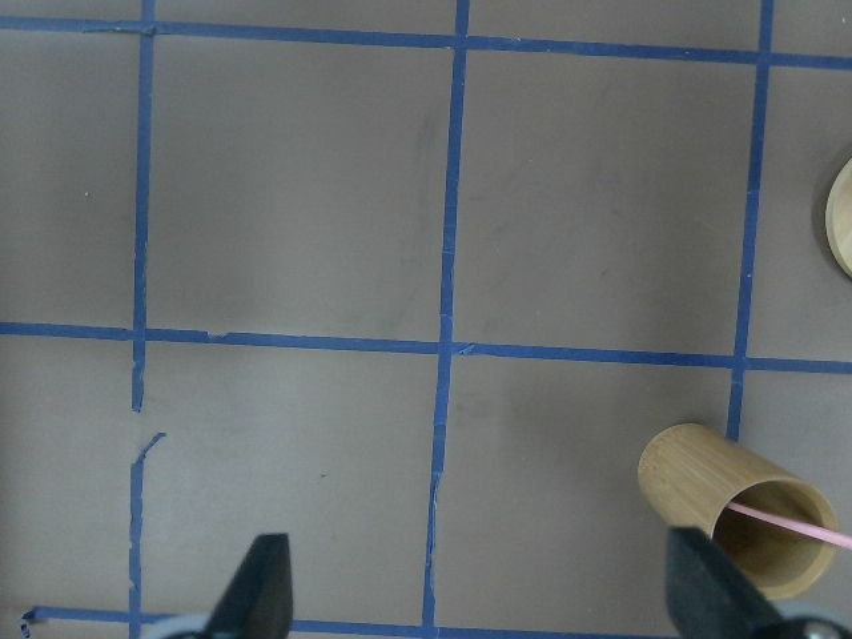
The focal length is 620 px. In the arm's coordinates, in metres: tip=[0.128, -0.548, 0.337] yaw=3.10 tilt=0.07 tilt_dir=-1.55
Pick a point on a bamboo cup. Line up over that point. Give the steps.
Bamboo cup: pixel (694, 471)
Going straight down, the gripper lands at: (447, 382)
Error right in the picture ≈ 0.166 m
Error up in the picture ≈ -0.055 m
Picture right, in the arm's axes = (cos(yaw), sin(yaw)) = (cos(3.10), sin(3.10)) = (-0.999, 0.042)
Picture up, in the arm's axes = (-sin(yaw), cos(yaw)) = (-0.042, -0.999)
Move = error right × picture right + error up × picture up = 0.166 × (-0.999, 0.042) + (-0.055) × (-0.042, -0.999) = (-0.164, 0.062) m
Goal = tip + move = (0.128, -0.548) + (-0.164, 0.062) = (-0.036, -0.486) m
Length of the move = √((-0.164)² + 0.062²) = 0.175 m
Lined up to begin with (within 0.02 m)? 0.175 ≥ 0.02, so no
